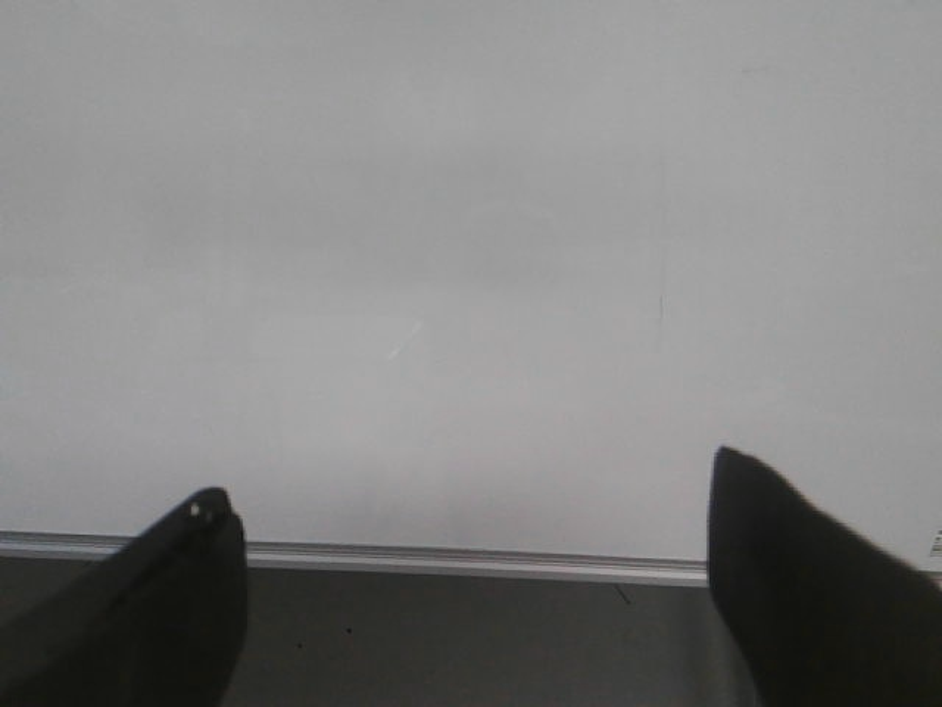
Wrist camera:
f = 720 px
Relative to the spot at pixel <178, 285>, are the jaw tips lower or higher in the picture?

The jaw tips are lower in the picture.

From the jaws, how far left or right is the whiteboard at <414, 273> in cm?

The TCP must translate sideways to align with the whiteboard at <414, 273>, by 2.7cm left.

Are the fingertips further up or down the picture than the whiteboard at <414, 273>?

The fingertips are further down in the picture.

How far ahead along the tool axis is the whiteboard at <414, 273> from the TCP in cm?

The forward offset of the whiteboard at <414, 273> from the gripper's fingertips along the gripper's pointing direction is 19.7cm.

